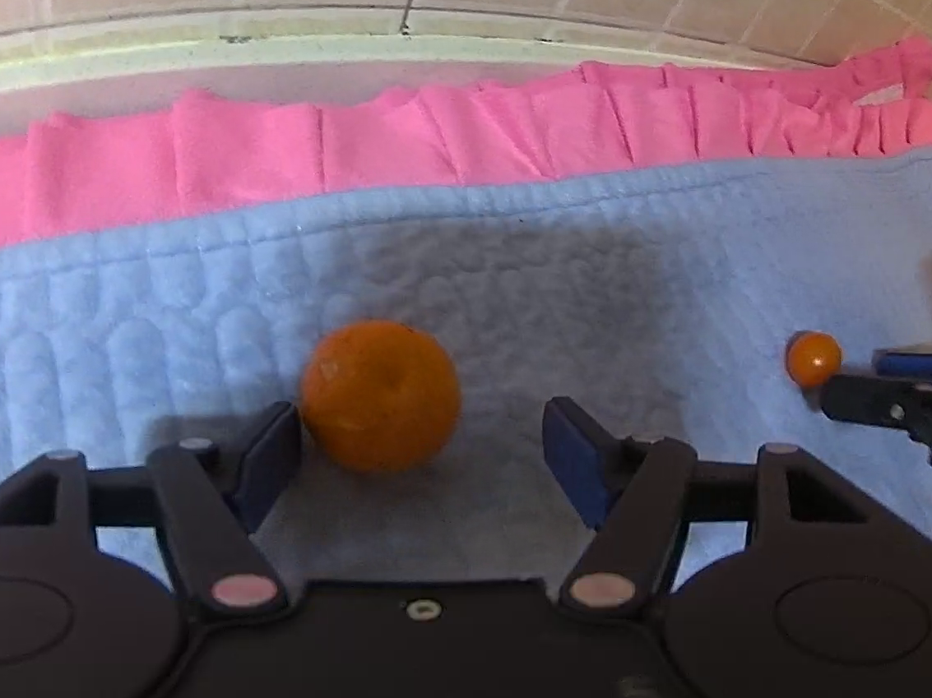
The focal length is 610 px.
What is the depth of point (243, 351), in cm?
16.5
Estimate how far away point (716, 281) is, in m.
0.245
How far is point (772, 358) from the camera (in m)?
0.230
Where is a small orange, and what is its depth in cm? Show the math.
Location: (381, 393)
Edges: (301, 396), (460, 396)
Apparent span = 460 - 301 = 159 px
Physical span ≈ 3.9 cm
Depth = focal length · physical span / apparent span = 610 · 3.9 / 159 = 15.0 cm
